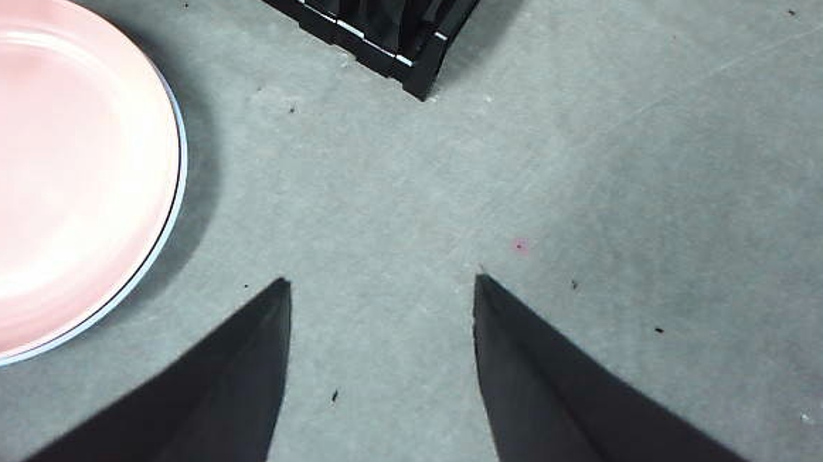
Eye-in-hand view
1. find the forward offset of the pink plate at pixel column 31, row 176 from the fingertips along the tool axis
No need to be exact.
22cm.
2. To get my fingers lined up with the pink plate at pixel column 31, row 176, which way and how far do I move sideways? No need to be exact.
Left: 20cm.
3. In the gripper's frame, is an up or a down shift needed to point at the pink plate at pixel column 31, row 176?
Down.
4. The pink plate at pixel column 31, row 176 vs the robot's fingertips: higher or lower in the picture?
Higher.
